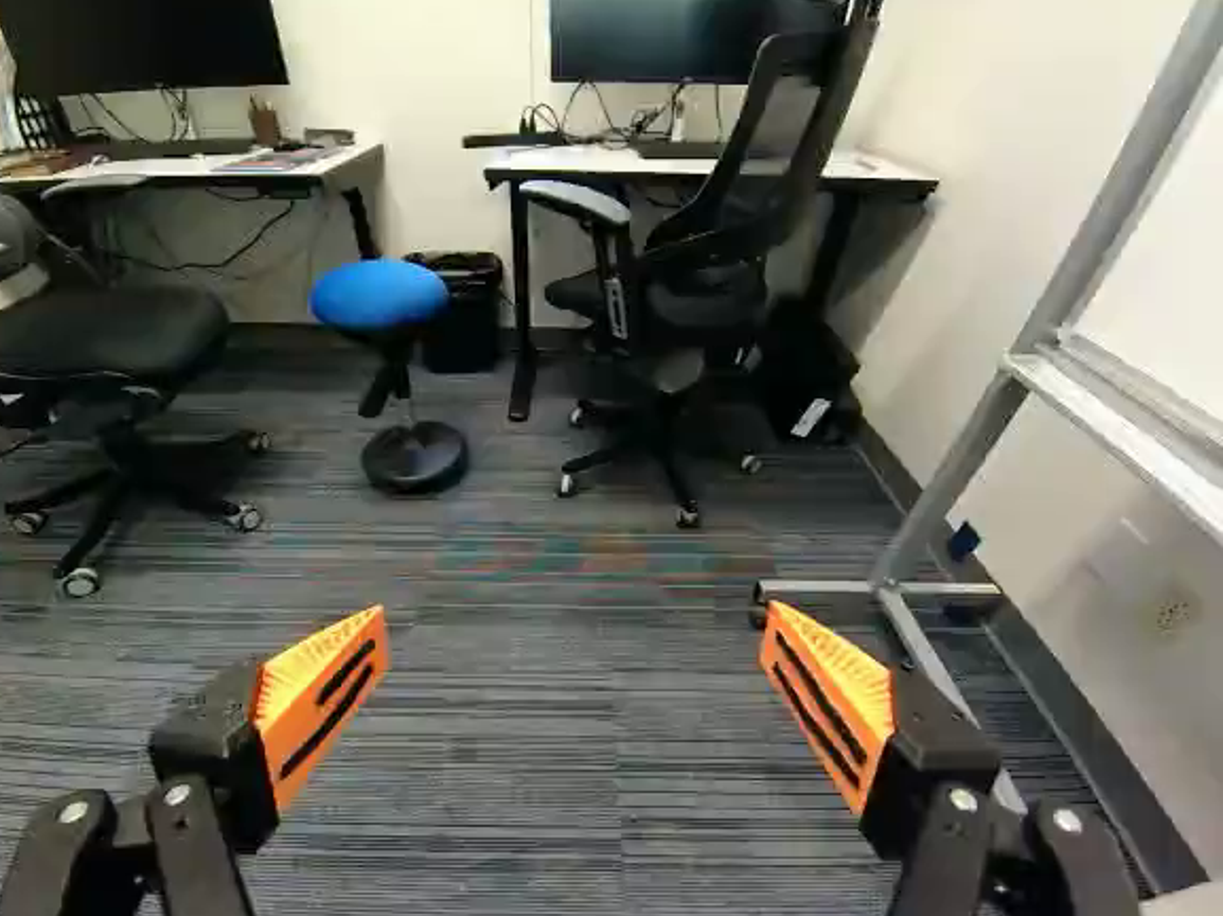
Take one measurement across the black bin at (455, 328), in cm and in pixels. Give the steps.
Physical span: about 44.6 cm
Endpoints: (455, 253), (455, 372)
Apparent span = 372 - 253 = 119 px
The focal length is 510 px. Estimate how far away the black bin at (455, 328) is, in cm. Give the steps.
Depth = focal length * physical span / apparent span = 510 * 44.6 / 119 = 191.1 cm
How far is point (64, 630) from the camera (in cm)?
115.5
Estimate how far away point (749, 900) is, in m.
0.800
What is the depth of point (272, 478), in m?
1.578
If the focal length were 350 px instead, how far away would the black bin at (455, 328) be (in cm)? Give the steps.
Depth = focal length * physical span / apparent span = 350 * 44.6 / 119 = 131.2 cm
